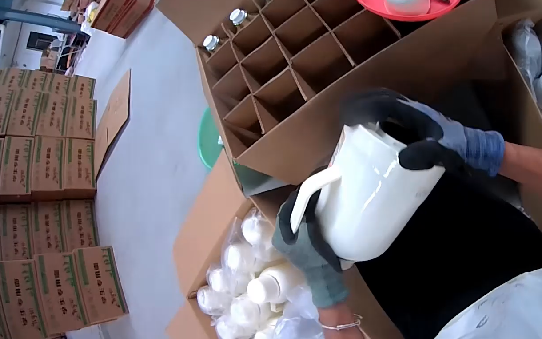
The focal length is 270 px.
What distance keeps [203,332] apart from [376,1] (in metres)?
1.155

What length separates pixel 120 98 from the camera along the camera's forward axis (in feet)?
7.819

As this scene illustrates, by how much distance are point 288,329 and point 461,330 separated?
1.632ft

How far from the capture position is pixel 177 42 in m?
1.718

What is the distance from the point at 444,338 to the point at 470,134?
0.308 meters

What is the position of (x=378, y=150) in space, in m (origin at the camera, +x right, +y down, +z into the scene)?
(0.105, -0.021, 0.254)

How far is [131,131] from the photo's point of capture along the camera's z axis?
2.066 metres

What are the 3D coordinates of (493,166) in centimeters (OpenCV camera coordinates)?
(23.6, -1.1, 22.2)

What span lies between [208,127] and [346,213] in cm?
100.9

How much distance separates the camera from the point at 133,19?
247.2cm

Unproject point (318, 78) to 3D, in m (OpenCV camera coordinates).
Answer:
(0.101, -0.208, 0.590)

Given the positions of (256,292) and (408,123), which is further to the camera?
(256,292)

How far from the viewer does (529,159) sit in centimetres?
19.3

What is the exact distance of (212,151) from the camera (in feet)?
3.974

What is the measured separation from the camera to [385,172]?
25.6cm

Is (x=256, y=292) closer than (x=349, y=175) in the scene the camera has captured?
No

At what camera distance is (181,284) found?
100.1 centimetres

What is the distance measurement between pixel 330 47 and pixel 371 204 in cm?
44.6

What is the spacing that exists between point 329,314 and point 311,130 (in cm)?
38.8

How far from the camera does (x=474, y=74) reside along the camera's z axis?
1.705 ft
